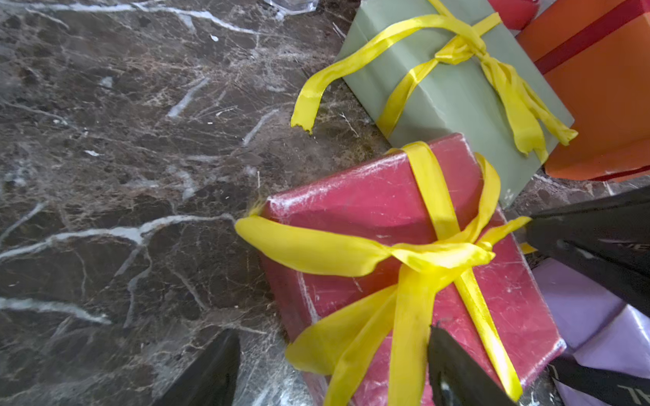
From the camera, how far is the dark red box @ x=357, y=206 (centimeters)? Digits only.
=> 12.5
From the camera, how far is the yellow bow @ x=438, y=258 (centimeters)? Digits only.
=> 10.8
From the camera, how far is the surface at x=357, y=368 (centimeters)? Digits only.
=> 9.8
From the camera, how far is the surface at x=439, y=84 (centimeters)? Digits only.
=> 18.0
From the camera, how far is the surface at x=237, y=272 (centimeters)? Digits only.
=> 17.5
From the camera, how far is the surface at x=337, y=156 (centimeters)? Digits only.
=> 21.8
